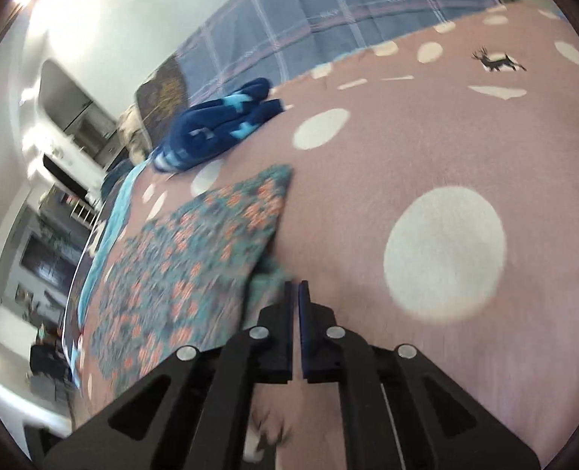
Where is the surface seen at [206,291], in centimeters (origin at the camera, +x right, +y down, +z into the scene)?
(-7.1, 4.8, 18.4)

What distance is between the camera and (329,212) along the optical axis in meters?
0.159

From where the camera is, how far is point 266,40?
2.122ft

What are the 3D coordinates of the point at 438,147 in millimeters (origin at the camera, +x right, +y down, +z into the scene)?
(99, -57, 121)

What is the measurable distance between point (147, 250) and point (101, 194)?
127.1cm

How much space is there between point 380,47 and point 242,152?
0.532m

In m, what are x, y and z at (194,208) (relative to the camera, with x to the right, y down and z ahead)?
(-0.123, -0.034, 0.279)

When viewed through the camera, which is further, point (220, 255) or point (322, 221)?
point (220, 255)

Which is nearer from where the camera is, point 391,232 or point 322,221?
point 391,232

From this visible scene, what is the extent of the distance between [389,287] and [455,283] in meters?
0.035

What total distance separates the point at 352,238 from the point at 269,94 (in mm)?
358

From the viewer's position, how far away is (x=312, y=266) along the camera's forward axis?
14.6cm

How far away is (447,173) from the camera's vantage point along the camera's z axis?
0.359ft

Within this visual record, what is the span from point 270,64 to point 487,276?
3.009ft

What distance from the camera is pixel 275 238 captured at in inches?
7.09

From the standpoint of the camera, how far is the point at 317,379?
0.065 m

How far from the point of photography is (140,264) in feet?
1.065

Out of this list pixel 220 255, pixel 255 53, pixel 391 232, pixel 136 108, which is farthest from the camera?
pixel 136 108

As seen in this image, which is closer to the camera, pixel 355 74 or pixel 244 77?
pixel 355 74

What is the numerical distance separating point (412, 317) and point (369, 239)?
0.053m

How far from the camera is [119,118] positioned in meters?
1.177

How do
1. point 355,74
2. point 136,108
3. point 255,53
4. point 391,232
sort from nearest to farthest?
point 391,232 < point 355,74 < point 255,53 < point 136,108

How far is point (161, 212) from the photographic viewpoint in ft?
1.331
